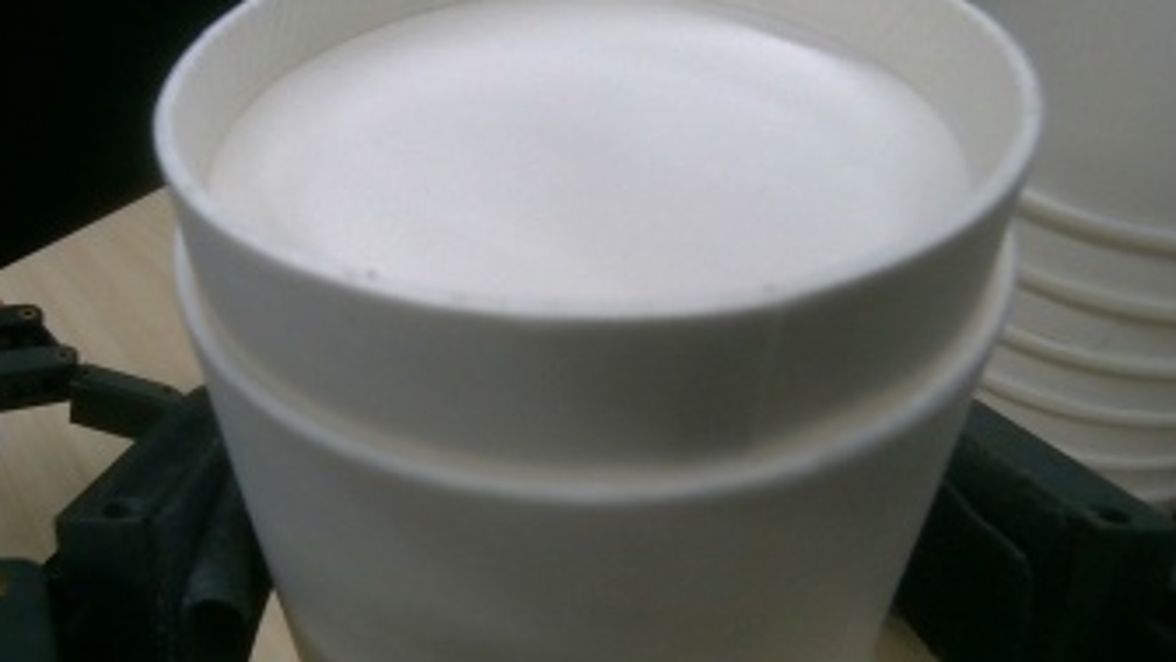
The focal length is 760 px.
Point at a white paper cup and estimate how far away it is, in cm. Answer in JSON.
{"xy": [603, 621], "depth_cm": 5.3}
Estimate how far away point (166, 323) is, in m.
0.378
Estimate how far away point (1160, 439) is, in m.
0.155
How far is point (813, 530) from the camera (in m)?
0.051
